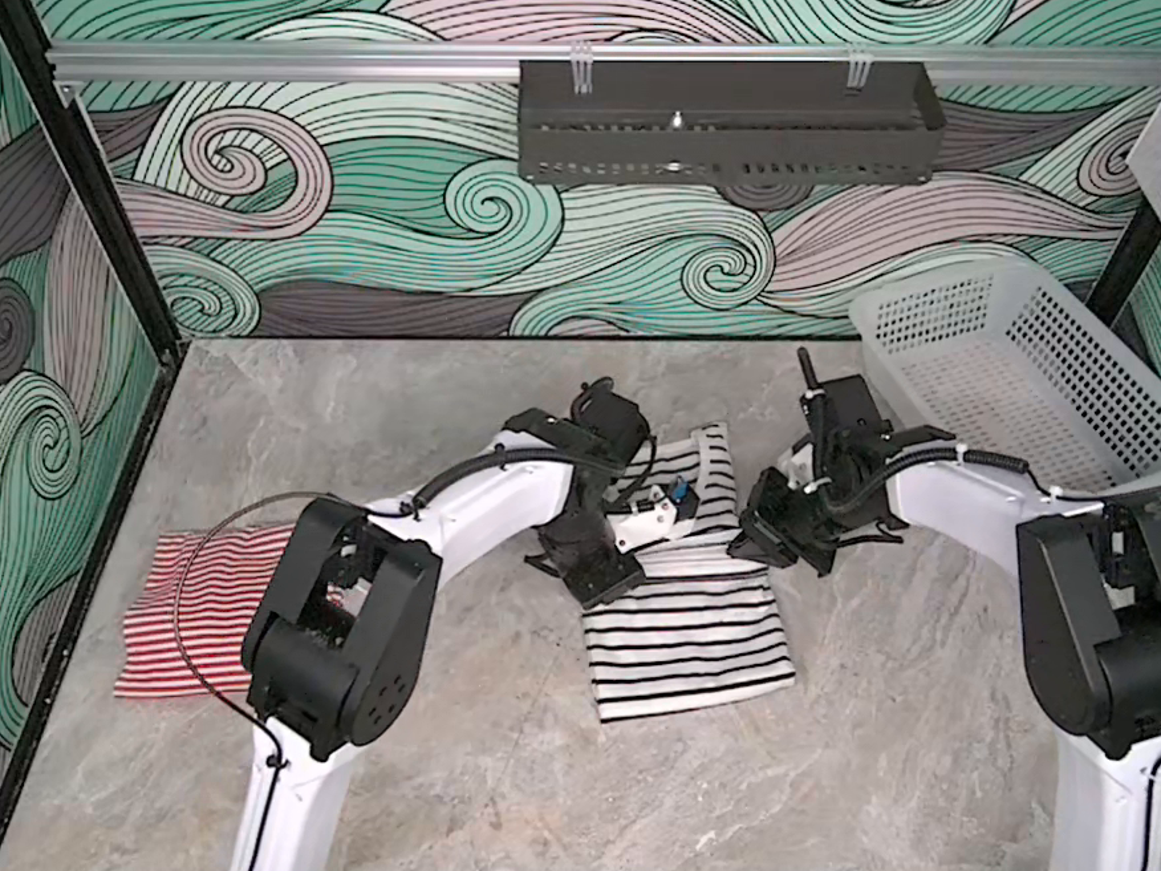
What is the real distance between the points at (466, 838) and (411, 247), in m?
0.67
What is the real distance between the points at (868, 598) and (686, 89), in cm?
55.0
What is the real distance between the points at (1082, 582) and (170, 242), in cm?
104.1
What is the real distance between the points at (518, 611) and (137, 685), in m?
0.37
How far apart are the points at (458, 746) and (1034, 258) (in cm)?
88.9
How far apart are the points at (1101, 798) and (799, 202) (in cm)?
73.5
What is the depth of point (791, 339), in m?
1.25
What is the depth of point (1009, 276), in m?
1.18
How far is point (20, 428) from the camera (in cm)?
96.6
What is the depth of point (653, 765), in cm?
88.9
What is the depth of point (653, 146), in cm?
90.0
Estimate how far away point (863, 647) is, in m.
0.96
